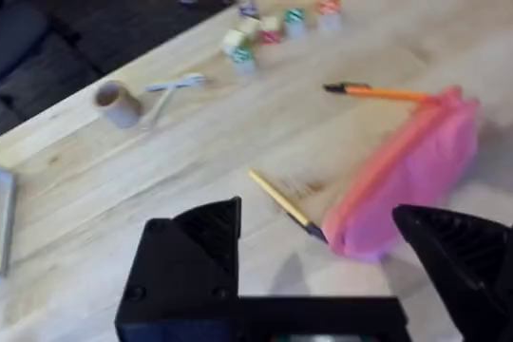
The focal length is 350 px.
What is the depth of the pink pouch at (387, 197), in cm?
40.2
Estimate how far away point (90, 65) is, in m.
2.024
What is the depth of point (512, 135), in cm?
43.7
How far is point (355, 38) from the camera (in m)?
0.562
